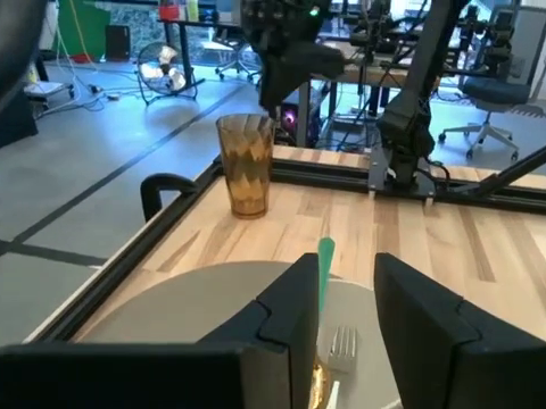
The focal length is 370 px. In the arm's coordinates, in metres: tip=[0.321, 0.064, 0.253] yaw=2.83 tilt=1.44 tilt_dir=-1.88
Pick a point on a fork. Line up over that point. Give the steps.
Fork: at (342, 348)
Where the gripper would land: below the picture
Offset right in the picture ≈ 0.017 m
Offset up in the picture ≈ 0.191 m
Picture right, in the arm's axes = (cos(yaw), sin(yaw)) = (cos(2.83), sin(2.83)) = (-0.952, 0.307)
Picture up, in the arm's axes = (-sin(yaw), cos(yaw)) = (-0.307, -0.952)
Move = offset right × picture right + offset up × picture up = 0.017 × (-0.952, 0.307) + 0.191 × (-0.307, -0.952) = (-0.075, -0.177) m
Target = tip + move = (0.321, 0.064) + (-0.075, -0.177) = (0.246, -0.113) m
Length of the move = √((-0.075)² + (-0.177)²) = 0.192 m
Lined up to begin with (within 0.02 m)? 0.192 ≥ 0.02, so no
